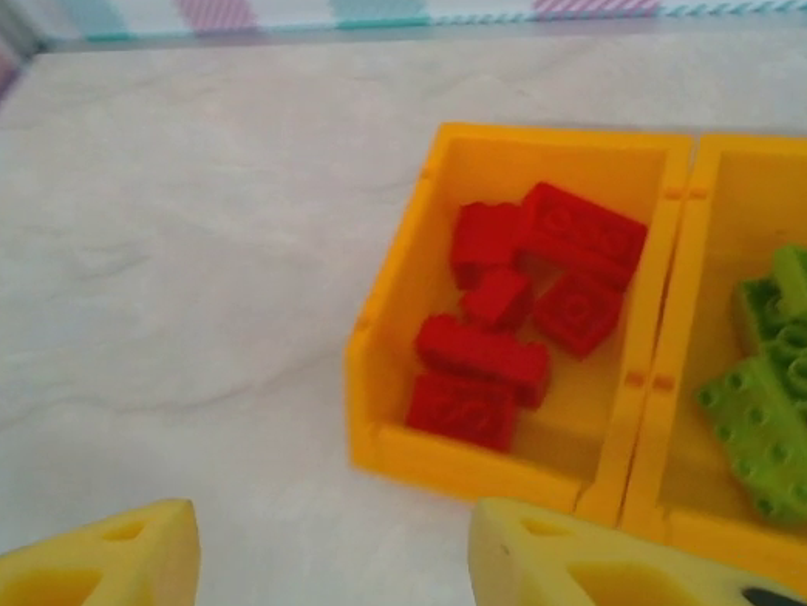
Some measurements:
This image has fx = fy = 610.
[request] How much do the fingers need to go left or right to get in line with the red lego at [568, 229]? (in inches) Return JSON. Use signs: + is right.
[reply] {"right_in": 4.8}
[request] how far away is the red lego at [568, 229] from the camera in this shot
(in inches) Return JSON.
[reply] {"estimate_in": 12.1}
